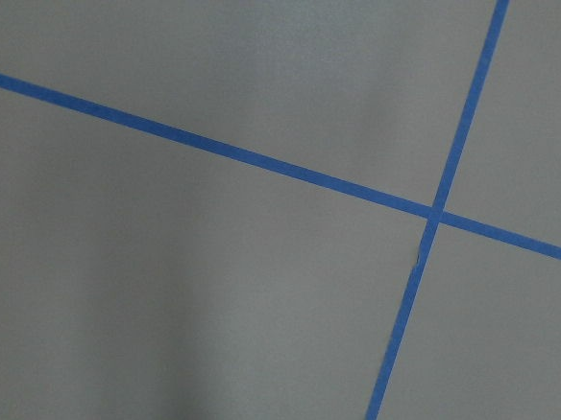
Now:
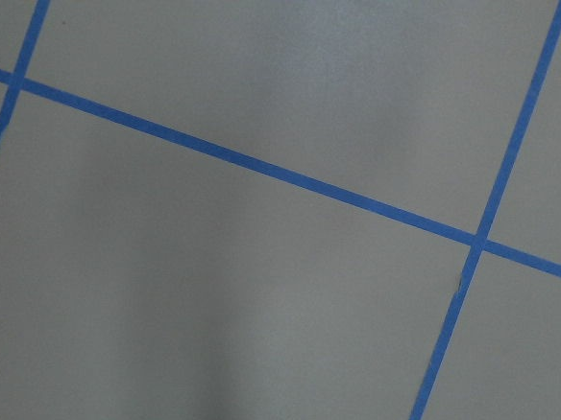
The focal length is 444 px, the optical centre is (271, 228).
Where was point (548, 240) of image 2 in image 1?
[504, 209]
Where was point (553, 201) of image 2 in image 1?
[508, 170]
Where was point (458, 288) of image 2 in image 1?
[416, 261]
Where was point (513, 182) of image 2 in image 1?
[467, 152]
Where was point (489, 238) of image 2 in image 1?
[445, 209]
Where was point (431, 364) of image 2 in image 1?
[392, 340]
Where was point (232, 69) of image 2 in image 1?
[174, 43]
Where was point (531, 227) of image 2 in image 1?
[487, 197]
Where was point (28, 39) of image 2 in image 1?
out of view
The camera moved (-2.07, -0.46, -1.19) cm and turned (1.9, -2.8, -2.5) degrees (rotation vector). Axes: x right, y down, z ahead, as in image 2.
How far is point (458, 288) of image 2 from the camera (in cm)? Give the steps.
Match in image 1: (416, 261)
Lens distortion: small
Corrected for the turn = (416, 261) rotated by (-1.9, 2.8, 2.5) degrees = (439, 283)
Disparity in x = 439 − 458 = -19 px
Pixels from centre = 439 − 271 = 168 px
Depth = (focal length × move right − pixels from centre × move ahead) / disparity = (444 × (-2.07) − 168 × (-1.19)) / (-19) = (-919.08 − (-199.92)) / (-19) = -719.16 / (-19) = 37.9 cm
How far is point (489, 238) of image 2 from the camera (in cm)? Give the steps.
Match in image 1: (445, 209)
Lens distortion: small
Corrected for the turn = (445, 209) rotated by (-1.9, 2.8, 2.5) degrees = (471, 232)
Disparity in x = 471 − 489 = -18 px
Pixels from centre = 471 − 271 = 200 px
Depth = (focal length × move right − pixels from centre × move ahead) / disparity = (444 × (-2.07) − 200 × (-1.19)) / (-18) = (-919.08 − (-238)) / (-18) = -681.08 / (-18) = 37.8 cm
